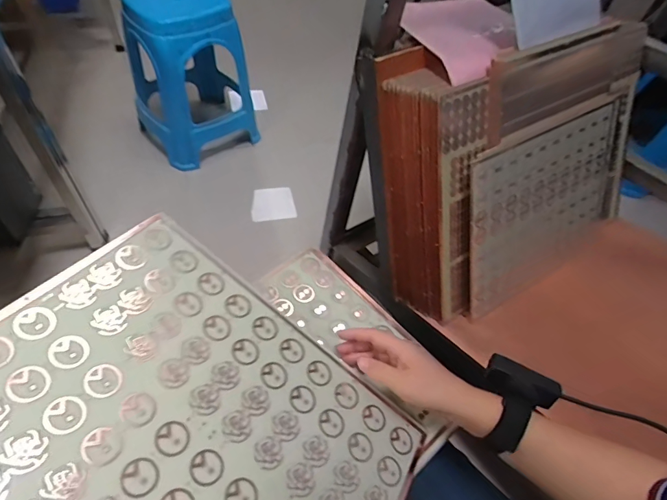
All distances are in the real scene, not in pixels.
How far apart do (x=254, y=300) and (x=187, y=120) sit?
40.36 inches

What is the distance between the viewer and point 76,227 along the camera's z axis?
1.03 m

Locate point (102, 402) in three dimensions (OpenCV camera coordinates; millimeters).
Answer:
(-197, 130, 323)

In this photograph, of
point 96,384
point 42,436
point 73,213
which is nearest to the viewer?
point 42,436

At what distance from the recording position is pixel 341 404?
0.43 meters

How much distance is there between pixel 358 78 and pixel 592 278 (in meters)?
0.61

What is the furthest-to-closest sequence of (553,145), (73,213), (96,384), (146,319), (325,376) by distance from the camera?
1. (73,213)
2. (553,145)
3. (325,376)
4. (146,319)
5. (96,384)

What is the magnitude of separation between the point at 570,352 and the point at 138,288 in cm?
76.2

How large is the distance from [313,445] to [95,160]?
1818mm

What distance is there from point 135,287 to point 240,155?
1257mm

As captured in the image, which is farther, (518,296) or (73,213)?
(73,213)

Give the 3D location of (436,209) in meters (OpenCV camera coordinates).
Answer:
(0.164, -0.063, 0.663)

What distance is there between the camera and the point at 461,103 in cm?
60.5

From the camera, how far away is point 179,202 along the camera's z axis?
1.69 meters

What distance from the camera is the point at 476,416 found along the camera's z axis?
0.41 metres

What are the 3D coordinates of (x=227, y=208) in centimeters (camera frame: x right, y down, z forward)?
(-44.6, -17.2, 166.4)

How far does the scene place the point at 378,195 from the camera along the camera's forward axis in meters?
0.73

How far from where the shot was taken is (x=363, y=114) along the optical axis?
0.68 m

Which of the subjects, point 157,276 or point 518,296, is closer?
point 157,276

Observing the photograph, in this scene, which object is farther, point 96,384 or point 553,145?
point 553,145

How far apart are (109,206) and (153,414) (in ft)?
5.62

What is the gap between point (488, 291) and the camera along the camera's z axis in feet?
2.61

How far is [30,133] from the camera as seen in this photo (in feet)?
2.75
